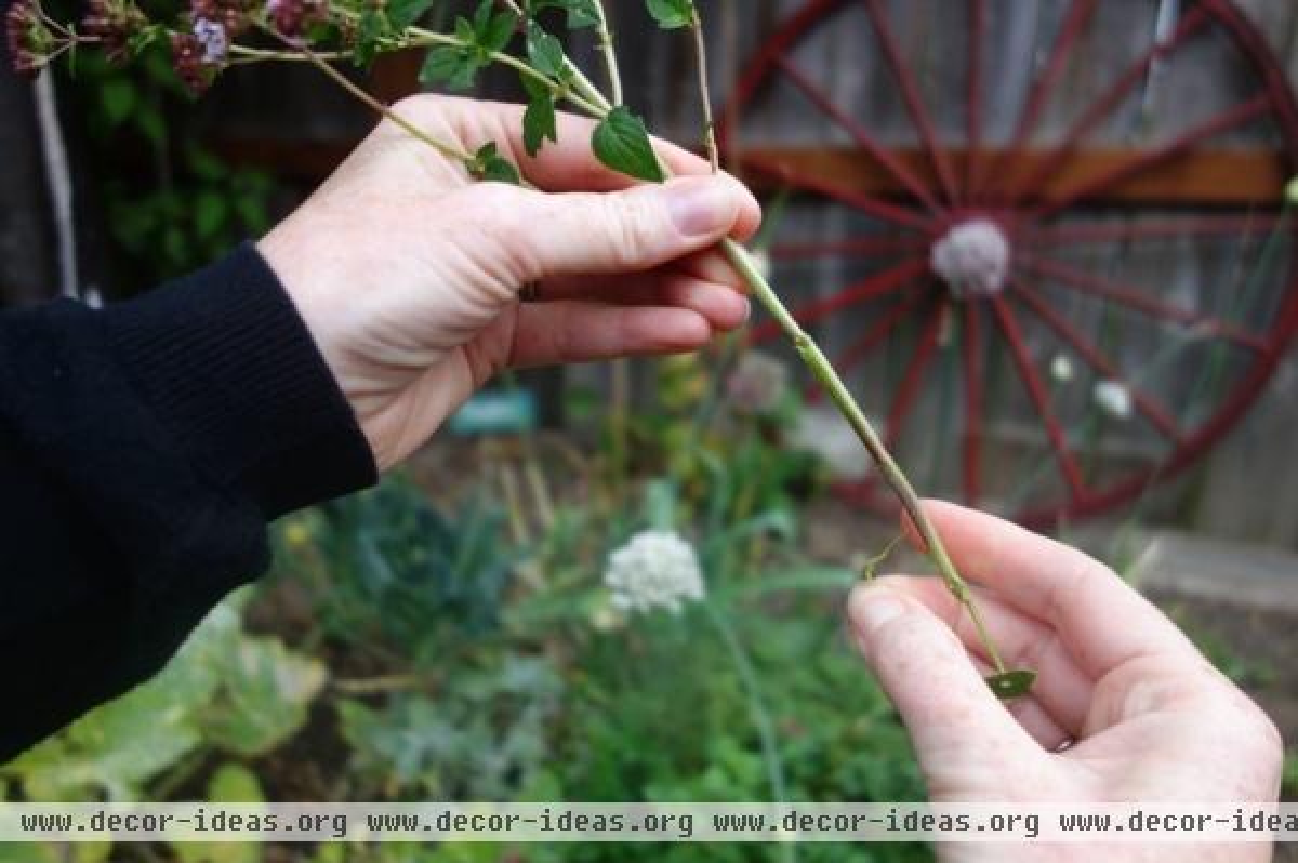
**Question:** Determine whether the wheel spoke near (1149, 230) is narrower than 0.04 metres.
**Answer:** Yes

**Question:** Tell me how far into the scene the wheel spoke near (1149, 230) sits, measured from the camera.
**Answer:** 2.4 metres

